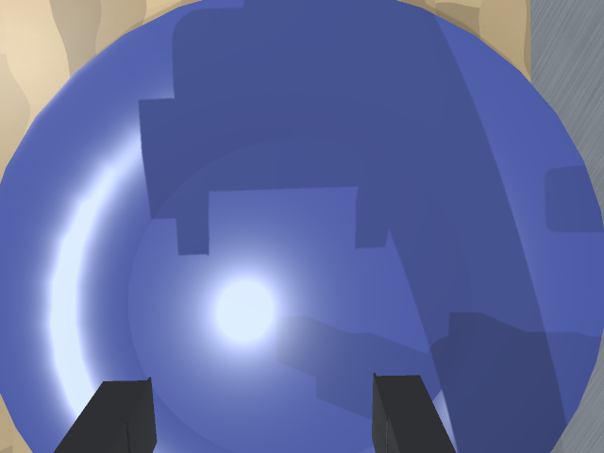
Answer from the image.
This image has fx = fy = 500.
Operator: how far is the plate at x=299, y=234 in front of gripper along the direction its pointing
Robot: Something like 8.5 centimetres.
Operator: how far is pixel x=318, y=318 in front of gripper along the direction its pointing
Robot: Something like 8.4 centimetres.
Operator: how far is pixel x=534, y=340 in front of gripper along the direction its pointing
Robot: Something like 8.0 centimetres.
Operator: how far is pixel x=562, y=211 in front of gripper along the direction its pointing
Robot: Something like 8.0 centimetres.
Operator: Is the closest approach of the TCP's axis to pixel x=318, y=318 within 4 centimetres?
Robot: yes
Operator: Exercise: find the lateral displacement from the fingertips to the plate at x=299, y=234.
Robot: 1.1 centimetres right, approximately.
